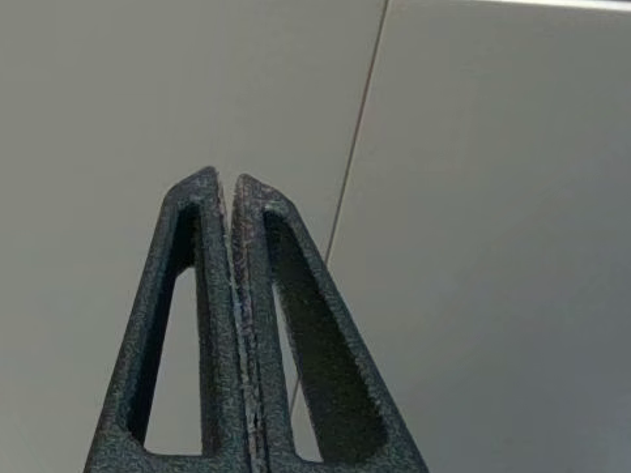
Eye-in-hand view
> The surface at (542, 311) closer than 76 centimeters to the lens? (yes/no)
yes
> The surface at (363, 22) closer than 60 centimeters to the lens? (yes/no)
yes
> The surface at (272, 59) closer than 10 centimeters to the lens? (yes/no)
no
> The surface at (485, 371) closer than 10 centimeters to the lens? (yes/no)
no
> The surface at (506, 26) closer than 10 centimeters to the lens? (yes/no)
no
